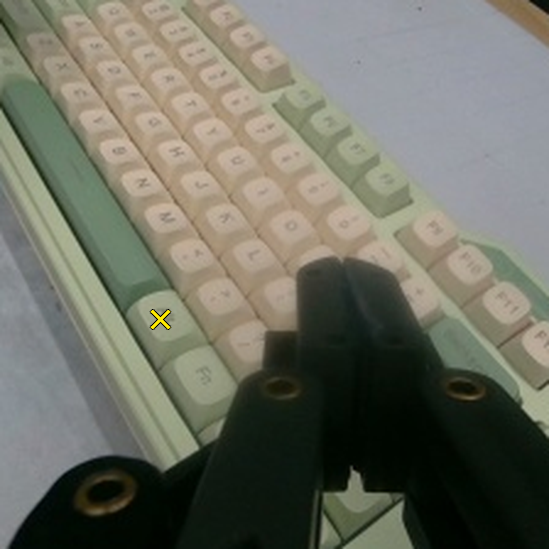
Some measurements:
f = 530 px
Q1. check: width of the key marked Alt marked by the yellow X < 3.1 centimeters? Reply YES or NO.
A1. YES

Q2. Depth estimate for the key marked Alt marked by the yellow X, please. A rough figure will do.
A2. Around 16 centimeters.

